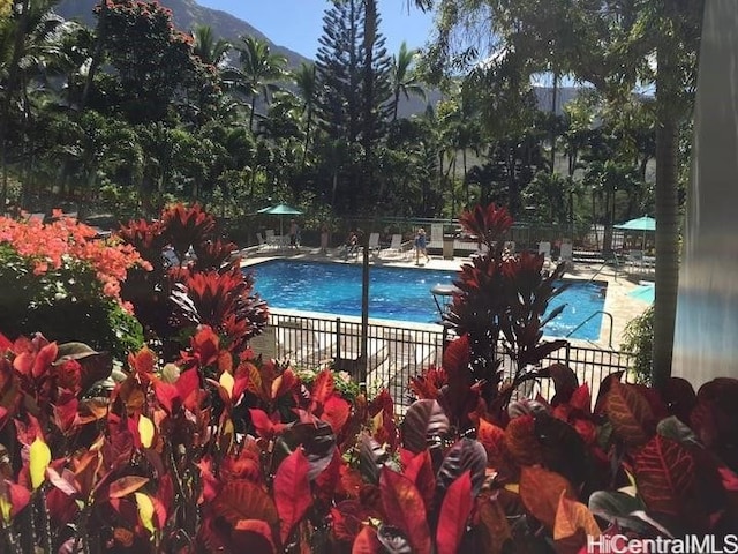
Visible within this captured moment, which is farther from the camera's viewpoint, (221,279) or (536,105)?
(536,105)

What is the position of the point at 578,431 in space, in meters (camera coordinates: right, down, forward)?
(0.47, 0.34, 1.36)

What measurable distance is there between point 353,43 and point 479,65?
32.1m

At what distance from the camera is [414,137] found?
37.8 meters

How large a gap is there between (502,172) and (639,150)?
31760mm

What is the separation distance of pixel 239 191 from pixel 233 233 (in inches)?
224

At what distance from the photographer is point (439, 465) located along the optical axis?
132 cm

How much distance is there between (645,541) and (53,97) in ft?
106

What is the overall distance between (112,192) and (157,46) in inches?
267

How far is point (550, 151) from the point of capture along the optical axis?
40.1 metres

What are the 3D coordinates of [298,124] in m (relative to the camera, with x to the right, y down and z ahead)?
(-4.37, -9.42, 37.56)

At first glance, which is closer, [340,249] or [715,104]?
[715,104]

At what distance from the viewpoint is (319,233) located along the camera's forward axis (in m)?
28.6

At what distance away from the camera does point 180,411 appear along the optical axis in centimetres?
169

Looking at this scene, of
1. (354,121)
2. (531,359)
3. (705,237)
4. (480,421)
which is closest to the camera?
(480,421)

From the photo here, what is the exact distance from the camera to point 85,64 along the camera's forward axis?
2455 centimetres

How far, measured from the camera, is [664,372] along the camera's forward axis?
5.49 meters

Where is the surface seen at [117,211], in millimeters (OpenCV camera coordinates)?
(-11482, -2969, 27766)

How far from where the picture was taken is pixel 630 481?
1235mm

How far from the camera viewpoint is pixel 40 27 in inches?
794

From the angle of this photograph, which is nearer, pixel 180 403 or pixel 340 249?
pixel 180 403

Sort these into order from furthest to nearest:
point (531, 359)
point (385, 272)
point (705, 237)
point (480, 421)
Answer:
point (385, 272)
point (531, 359)
point (705, 237)
point (480, 421)

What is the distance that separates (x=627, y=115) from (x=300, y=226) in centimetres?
2388
